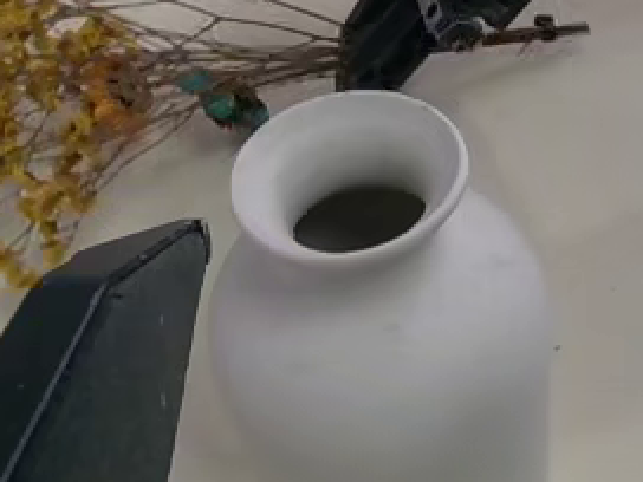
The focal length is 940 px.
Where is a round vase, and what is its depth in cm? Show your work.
Position in the image: (377, 376)
Edges: (216, 368), (549, 368)
Apparent size = 549 − 216 = 333 px
Real size ≈ 6.9 cm
Distance from the camera = focal length × real size ÷ apparent size = 940 × 6.9 ÷ 333 = 19.5 cm
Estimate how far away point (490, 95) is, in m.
0.392
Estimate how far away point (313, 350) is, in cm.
17.8
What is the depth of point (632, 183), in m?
0.349
